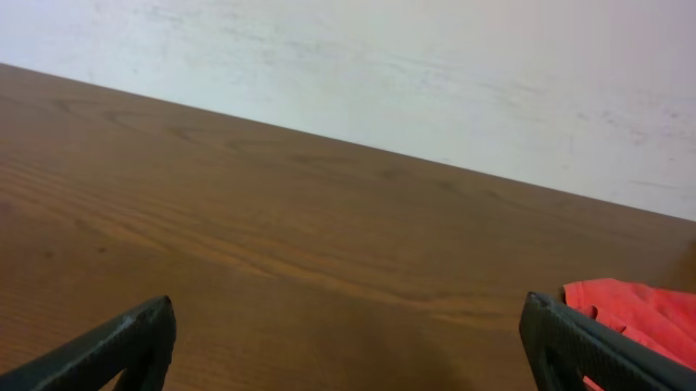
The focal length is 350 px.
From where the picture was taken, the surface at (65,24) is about 0.59 m away.
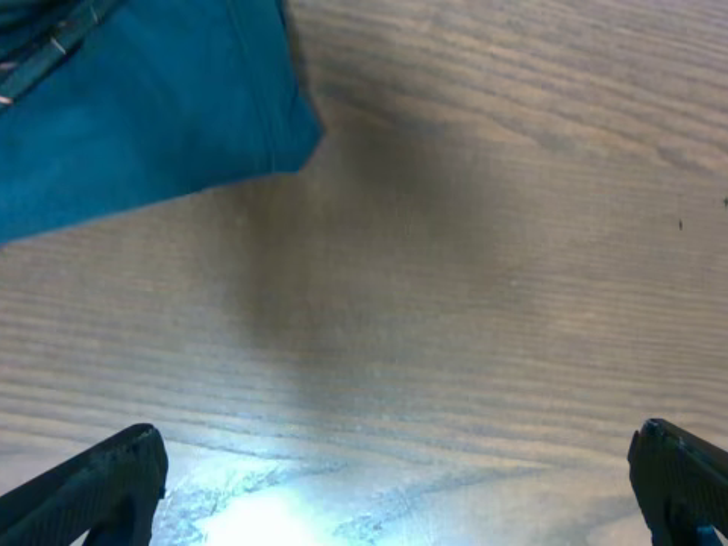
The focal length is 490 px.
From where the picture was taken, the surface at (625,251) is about 0.28 m away.
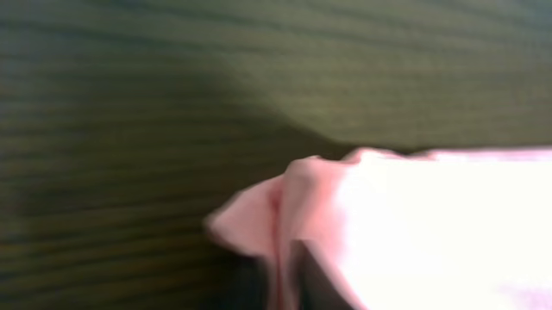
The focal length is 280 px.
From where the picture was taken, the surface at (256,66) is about 0.11 m away.
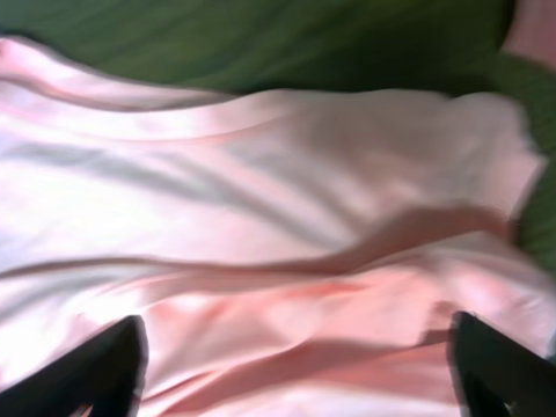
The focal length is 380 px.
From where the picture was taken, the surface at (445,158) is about 0.19 m away.
